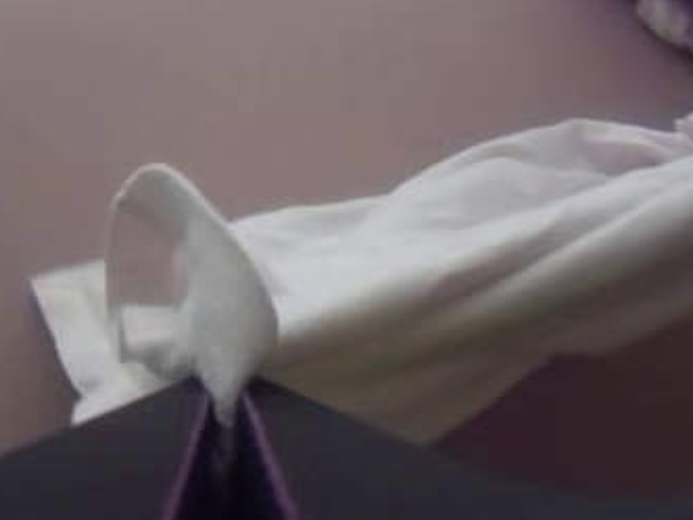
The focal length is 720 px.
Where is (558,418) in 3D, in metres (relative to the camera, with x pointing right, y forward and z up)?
(0.141, 0.453, -0.104)

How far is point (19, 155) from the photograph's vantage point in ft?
1.31

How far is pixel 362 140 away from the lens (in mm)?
487

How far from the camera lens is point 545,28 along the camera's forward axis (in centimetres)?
60.4

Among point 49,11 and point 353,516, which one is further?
point 49,11

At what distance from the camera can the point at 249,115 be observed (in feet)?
1.53

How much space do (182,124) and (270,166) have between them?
63mm

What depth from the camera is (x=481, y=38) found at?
0.57 meters

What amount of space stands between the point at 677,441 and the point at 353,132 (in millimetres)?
326

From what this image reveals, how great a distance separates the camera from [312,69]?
499mm

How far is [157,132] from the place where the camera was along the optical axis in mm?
439

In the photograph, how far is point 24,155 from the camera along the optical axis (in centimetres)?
40.2

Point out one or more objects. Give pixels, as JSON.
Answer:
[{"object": "t-shirt", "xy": [562, 237]}]

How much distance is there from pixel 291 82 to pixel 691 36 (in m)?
0.43

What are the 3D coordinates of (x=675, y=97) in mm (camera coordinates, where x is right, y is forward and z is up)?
(323, 633, 148)

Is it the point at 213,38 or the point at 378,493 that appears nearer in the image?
the point at 378,493

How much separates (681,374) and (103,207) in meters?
0.43

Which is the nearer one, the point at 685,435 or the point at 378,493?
the point at 378,493
